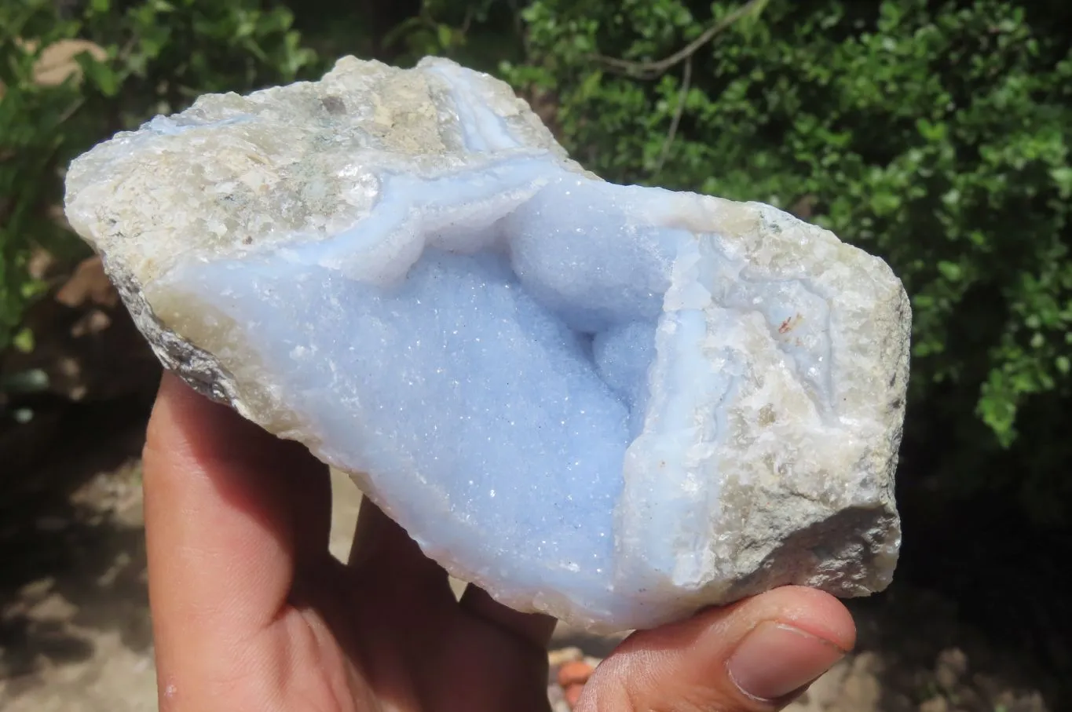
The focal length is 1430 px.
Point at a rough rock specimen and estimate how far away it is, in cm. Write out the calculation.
Location: (517, 341)
Opposite edges: (79, 161), (896, 515)
Apparent size = sqrt((896 - 79)^2 + (515 - 161)^2) = 890 px
True size ≈ 12.5 cm
Depth = focal length * true size / apparent size = 1430 * 12.5 / 890 = 20.1 cm
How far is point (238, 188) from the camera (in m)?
0.200
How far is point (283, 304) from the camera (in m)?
0.192
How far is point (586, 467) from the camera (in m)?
0.208
